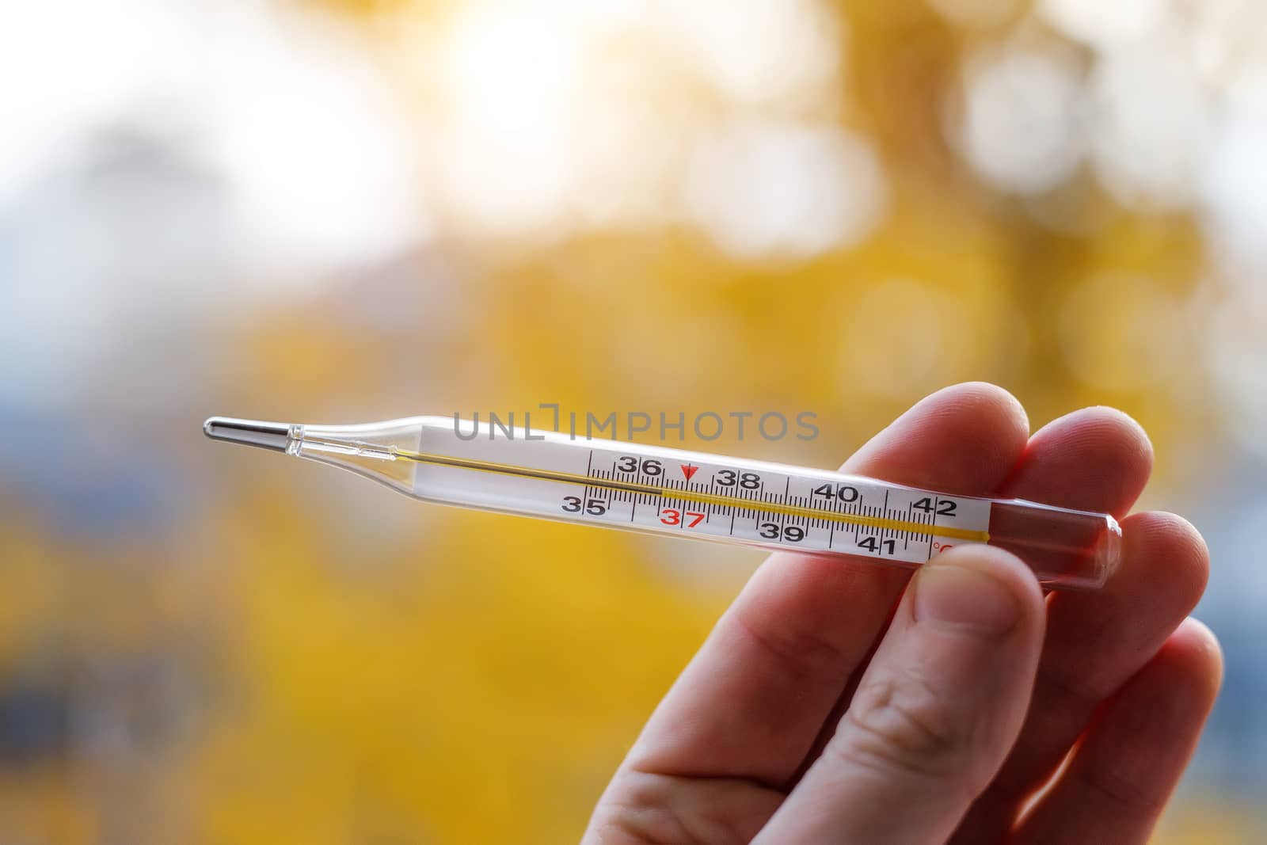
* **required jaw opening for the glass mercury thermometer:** 1.0 centimetres
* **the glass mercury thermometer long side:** 12.3 centimetres
